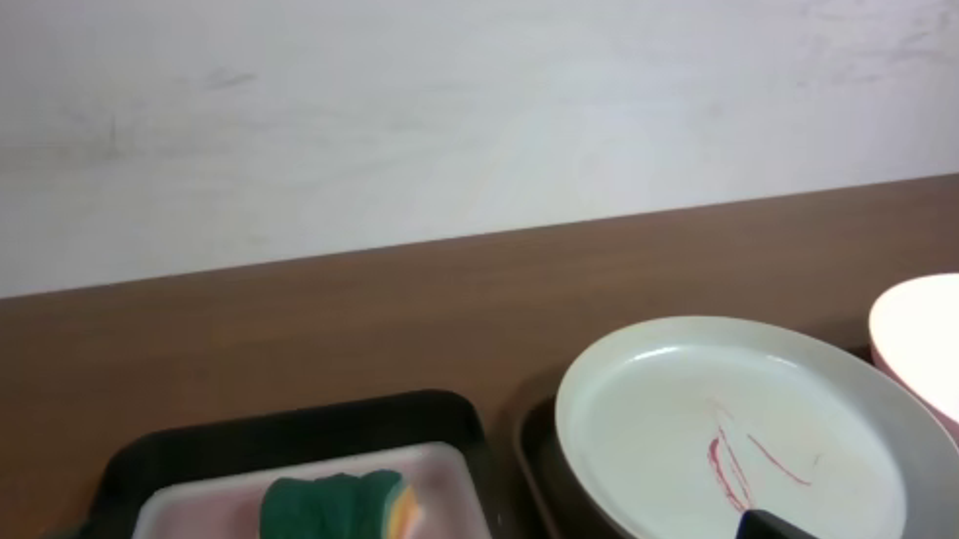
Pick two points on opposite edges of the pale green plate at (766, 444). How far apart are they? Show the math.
True span ≈ 18.4 cm
Opposite edges: (566, 458), (956, 446)
Span in pixels = √((956 - 566)² + (458 - 446)²) = 390 px
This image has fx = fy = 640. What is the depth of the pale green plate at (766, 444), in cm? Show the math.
Distance = focal length × true span / span in pixels = 640 × 18.4 / 390 = 30.2 cm
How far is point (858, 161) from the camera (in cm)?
67.9
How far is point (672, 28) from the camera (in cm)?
57.7
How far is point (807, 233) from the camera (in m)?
0.597
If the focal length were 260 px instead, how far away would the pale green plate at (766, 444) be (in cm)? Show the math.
Distance = focal length × true span / span in pixels = 260 × 18.4 / 390 = 12.3 cm
